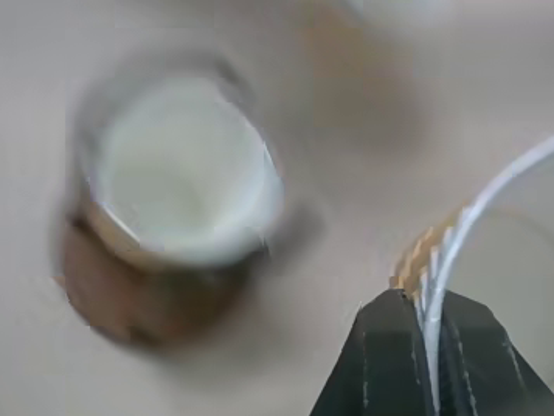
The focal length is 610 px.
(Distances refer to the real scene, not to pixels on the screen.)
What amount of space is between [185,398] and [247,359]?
0.038m

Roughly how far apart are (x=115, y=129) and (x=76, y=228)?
0.299 feet

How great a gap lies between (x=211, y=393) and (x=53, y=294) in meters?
0.092

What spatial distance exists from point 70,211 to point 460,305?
28.0cm

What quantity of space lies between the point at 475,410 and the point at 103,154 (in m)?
0.204

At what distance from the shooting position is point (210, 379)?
0.321m

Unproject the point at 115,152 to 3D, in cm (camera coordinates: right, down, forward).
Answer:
(-6.2, -2.1, 24.9)

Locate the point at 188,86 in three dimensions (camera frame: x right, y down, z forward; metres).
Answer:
(-0.033, -0.047, 0.246)

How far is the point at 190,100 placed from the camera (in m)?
0.254

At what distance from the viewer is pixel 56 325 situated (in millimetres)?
309

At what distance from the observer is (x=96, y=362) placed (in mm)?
308

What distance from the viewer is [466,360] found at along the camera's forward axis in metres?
0.068

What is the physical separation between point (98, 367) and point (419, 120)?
0.852 feet

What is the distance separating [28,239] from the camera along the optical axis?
31.8 centimetres

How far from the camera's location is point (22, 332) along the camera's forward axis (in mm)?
304

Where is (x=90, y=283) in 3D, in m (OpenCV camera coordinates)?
(-0.090, 0.037, 0.312)

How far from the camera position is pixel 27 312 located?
1.007 ft

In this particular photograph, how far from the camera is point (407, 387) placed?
0.065 metres
